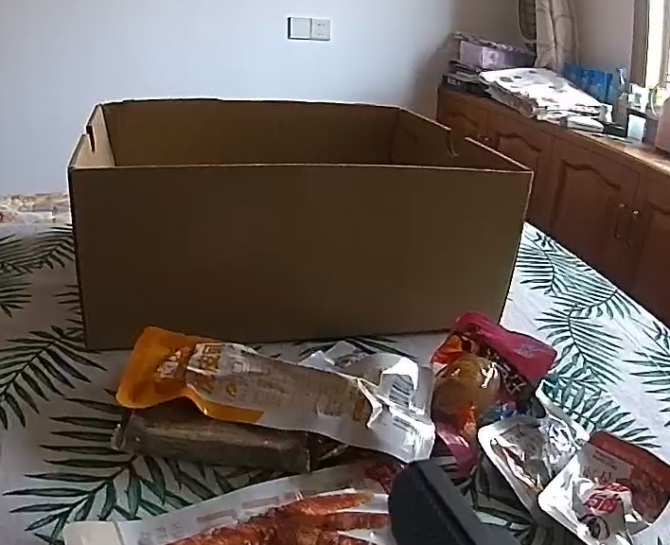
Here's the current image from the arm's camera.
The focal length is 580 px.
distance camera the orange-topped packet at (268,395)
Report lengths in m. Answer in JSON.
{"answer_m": 0.282}
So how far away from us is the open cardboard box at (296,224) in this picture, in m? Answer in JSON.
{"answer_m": 0.346}
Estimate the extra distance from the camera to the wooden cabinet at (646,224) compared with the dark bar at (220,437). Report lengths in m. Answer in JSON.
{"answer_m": 1.169}
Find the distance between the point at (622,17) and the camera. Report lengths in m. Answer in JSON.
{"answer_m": 1.819}
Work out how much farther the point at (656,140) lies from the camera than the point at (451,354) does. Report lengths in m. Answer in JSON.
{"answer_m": 1.315}
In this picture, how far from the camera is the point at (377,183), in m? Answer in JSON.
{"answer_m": 0.350}
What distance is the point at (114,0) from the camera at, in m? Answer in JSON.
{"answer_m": 1.836}
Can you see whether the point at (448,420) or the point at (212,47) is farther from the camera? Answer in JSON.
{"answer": "point at (212,47)"}
